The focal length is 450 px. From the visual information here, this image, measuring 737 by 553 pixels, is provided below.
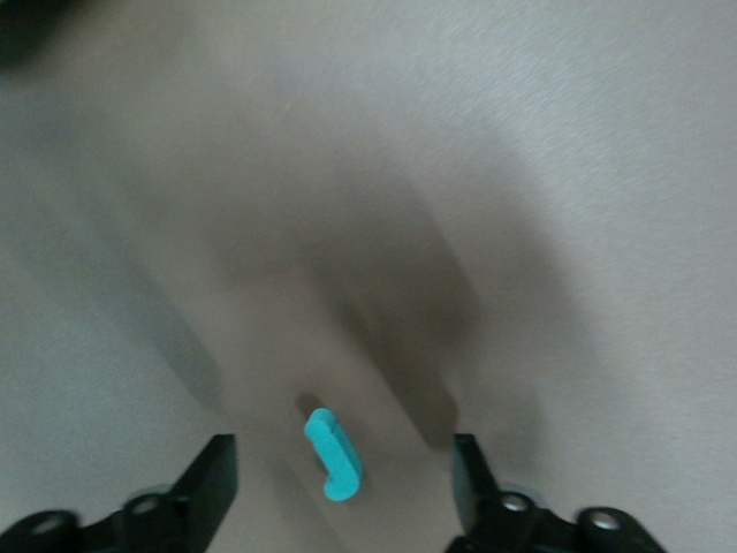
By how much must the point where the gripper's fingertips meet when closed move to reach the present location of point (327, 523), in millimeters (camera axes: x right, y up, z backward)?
(-7, -34, -12)

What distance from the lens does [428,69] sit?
5.10 inches

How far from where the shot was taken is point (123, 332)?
6.64 inches

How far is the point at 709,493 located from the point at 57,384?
24.5 cm

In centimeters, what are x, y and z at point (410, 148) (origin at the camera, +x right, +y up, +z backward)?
(1.2, 4.1, -13.6)

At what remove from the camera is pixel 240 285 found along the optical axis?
0.512 feet

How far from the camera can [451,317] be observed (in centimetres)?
14.7

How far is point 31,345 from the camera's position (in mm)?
177

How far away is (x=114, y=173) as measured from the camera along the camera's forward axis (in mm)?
153

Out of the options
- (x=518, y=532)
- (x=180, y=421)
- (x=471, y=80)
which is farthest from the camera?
(x=180, y=421)

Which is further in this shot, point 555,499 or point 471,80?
point 555,499

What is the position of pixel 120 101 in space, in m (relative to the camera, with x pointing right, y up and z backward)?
(-0.083, 0.059, -0.146)

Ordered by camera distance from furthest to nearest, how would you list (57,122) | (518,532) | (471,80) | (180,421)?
(180,421)
(57,122)
(471,80)
(518,532)

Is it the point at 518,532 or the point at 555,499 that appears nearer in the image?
the point at 518,532

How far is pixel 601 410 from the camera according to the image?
0.483ft

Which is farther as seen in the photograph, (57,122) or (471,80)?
(57,122)

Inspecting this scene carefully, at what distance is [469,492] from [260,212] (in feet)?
0.35

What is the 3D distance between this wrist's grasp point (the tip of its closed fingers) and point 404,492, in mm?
28

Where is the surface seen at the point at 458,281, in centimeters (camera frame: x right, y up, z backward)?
(2.8, 0.0, -14.4)

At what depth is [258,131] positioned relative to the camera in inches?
5.58

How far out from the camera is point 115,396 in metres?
0.18

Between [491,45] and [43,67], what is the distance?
144 mm

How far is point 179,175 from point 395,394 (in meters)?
0.10

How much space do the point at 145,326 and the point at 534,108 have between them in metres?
0.15

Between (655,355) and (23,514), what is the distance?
0.27 metres

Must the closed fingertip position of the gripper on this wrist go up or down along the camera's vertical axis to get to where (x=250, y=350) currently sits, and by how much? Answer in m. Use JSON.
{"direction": "up", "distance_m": 0.037}

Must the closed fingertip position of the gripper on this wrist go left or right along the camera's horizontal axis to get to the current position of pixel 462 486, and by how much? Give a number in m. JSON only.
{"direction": "right", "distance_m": 0.038}
